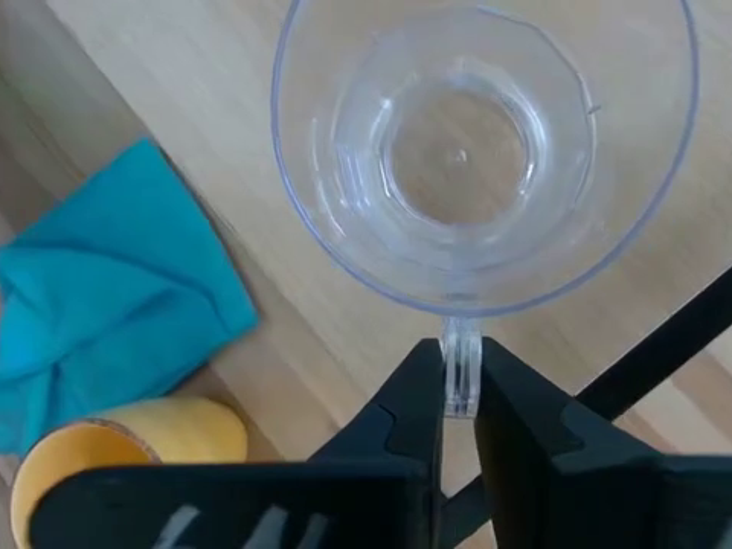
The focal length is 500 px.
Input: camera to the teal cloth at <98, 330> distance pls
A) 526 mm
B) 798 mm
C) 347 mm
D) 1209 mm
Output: C) 347 mm
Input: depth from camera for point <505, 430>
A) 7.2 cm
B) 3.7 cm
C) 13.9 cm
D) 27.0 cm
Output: A) 7.2 cm
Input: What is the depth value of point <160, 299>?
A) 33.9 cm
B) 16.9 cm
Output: A) 33.9 cm
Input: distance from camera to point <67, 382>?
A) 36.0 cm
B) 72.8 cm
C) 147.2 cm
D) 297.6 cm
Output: A) 36.0 cm
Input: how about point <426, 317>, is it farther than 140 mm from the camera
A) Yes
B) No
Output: A) Yes
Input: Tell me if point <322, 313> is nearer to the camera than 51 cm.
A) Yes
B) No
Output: A) Yes
